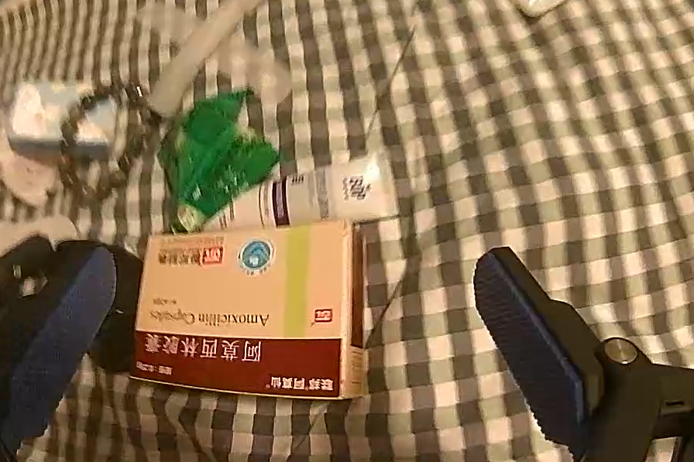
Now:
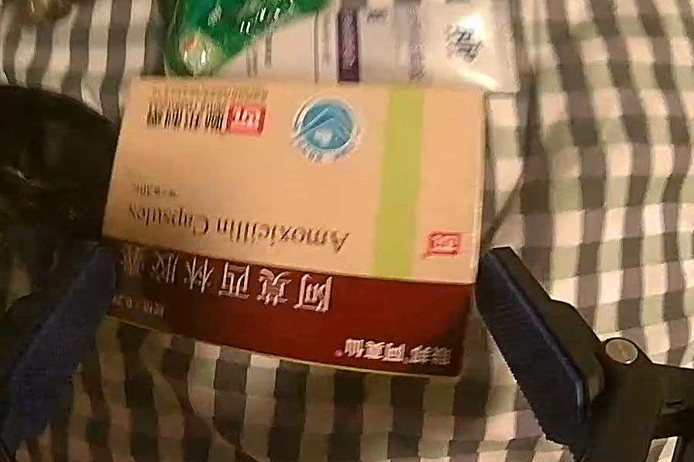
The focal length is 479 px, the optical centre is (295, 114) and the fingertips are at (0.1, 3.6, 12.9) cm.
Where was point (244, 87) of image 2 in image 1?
[210, 237]
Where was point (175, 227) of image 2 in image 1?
[176, 321]
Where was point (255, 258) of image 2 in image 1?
[219, 334]
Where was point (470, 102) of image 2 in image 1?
[337, 228]
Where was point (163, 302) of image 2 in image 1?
[170, 365]
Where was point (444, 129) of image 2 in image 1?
[321, 247]
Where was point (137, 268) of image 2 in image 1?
[155, 347]
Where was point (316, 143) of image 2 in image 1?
[250, 265]
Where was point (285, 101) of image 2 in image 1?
[233, 242]
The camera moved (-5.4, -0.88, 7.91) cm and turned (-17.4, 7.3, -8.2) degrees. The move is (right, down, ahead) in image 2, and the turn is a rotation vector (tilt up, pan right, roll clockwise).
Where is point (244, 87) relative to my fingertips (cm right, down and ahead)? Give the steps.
In image 1: (210, 237)
Lens distortion: small
Corrected for the turn = (210, 237) rotated by (17.4, -7.3, 8.2) degrees = (142, 73)
Disparity in x = 142 - 244 = -102 px
Pixels from centre = 142 - 295 = -153 px
Depth = (focal length * move right - pixels from centre * move ahead) / disparity = (479 * (-5.4) - (-153) * 7.91) / (-102) = (-2586.6 - (-1210.23)) / (-102) = -1376.37 / (-102) = 13.5 cm
Right of the camera = (x - centre x) * depth / focal length = (244 - 295) * 13.5 / 479 = -1.4 cm
Down from the camera = (y - centre y) * depth / focal length = (87 - 114) * 13.5 / 479 = -0.8 cm
Offset = (right, down, depth) - fingertips = (-1.4, -0.8, 13.5) - (0.1, 3.6, 12.9) = (-1.5, -4.4, 0.6) cm
Is that point where the fingertips would close? no
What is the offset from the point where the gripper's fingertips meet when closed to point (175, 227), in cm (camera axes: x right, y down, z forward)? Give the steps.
In image 1: (176, 321)
Lens distortion: too large to triangulate
Estimated depth ≈ 12.2 cm
Right of the camera ≈ -3.2 cm
Down from the camera ≈ 3.0 cm
Offset = (right, down, depth) - fingertips = (-3.2, 3.0, 12.2) - (0.1, 3.6, 12.9) = (-3.3, -0.6, -0.7) cm
Is that point where the fingertips would close? maybe
